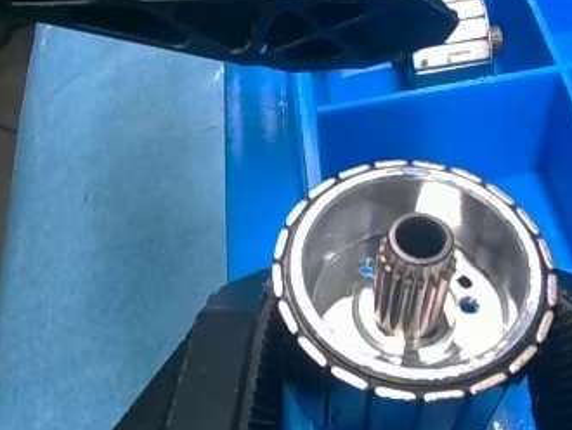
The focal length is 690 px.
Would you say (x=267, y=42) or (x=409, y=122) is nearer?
(x=267, y=42)

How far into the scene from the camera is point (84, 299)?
0.628 ft

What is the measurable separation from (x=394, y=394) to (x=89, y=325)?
0.127 meters

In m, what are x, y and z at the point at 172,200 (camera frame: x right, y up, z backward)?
(-0.033, 0.004, -0.207)

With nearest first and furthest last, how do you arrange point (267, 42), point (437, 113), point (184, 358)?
1. point (184, 358)
2. point (267, 42)
3. point (437, 113)

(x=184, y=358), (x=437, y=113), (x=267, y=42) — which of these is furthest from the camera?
(x=437, y=113)

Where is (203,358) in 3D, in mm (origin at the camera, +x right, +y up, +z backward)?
(-9, -16, -76)

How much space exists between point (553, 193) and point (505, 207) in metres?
0.074

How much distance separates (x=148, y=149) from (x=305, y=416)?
0.147 m

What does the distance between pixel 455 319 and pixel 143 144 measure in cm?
15.9

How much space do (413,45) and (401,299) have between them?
59 millimetres

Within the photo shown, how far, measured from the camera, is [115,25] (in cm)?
10.9

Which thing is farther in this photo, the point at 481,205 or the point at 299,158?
the point at 299,158

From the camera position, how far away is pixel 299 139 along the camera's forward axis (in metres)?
0.130

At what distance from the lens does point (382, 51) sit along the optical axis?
12.2 centimetres

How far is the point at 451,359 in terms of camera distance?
0.081 m

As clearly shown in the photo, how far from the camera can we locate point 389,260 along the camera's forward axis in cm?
8.3

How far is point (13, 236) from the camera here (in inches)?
8.35

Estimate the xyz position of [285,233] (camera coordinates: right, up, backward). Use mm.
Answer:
(0, -2, -92)

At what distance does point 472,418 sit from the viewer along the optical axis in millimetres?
84

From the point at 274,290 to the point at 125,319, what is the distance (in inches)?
4.20

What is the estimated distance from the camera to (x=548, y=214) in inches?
6.19

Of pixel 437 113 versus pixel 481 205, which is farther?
pixel 437 113
